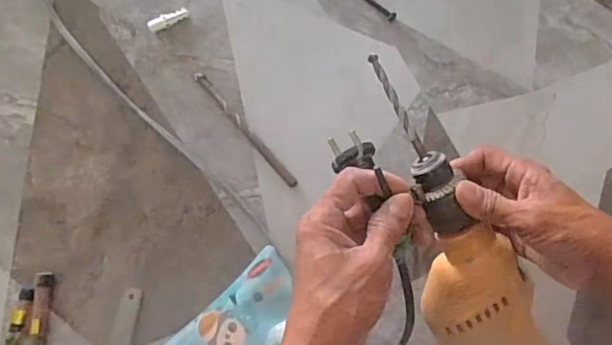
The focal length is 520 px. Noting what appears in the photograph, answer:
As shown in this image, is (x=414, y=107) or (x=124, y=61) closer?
(x=414, y=107)

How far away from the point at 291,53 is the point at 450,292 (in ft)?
0.900

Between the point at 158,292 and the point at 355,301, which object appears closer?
the point at 355,301

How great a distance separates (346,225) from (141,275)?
10.23 inches

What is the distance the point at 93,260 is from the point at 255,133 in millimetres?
201

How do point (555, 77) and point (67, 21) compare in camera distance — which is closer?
point (555, 77)

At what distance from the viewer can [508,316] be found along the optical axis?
382 millimetres

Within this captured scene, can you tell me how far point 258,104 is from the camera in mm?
518

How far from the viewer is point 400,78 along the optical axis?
0.482m

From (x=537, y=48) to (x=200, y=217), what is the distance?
0.363m

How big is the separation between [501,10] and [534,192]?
206mm

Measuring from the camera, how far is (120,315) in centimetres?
54.5

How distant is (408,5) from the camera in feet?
1.597

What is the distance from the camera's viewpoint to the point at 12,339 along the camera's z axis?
557 mm

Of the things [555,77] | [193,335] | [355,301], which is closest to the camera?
[355,301]

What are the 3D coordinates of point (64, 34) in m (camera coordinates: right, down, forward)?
(-0.236, -0.139, 0.566)

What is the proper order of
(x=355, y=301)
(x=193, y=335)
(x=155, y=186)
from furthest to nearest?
1. (x=155, y=186)
2. (x=193, y=335)
3. (x=355, y=301)

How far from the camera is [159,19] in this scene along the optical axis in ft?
1.763

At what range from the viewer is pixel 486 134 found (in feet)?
1.563

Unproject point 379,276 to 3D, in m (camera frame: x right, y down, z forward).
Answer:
(0.047, 0.065, 0.326)

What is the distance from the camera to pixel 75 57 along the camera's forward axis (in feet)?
1.859

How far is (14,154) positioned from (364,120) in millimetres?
352

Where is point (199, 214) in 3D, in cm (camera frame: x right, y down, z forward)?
(-9.8, 3.9, 52.9)
